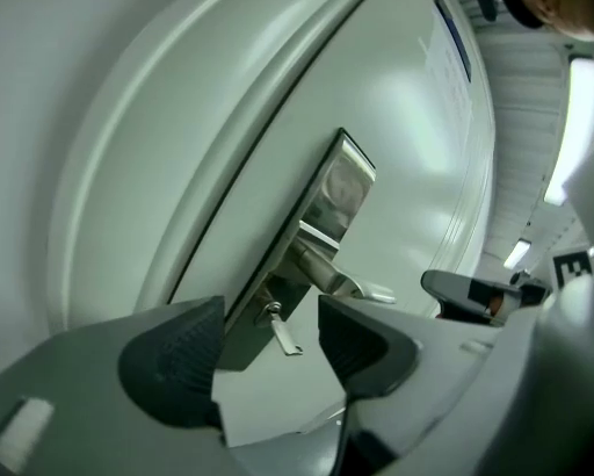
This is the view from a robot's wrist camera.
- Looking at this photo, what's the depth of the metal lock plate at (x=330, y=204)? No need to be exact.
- 15 cm
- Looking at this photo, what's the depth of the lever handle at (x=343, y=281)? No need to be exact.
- 12 cm
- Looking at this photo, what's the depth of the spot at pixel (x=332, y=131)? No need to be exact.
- 13 cm
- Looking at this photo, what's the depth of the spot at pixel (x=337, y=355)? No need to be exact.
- 8 cm
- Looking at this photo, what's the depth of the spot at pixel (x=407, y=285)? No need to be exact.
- 38 cm
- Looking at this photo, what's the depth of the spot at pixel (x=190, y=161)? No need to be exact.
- 9 cm
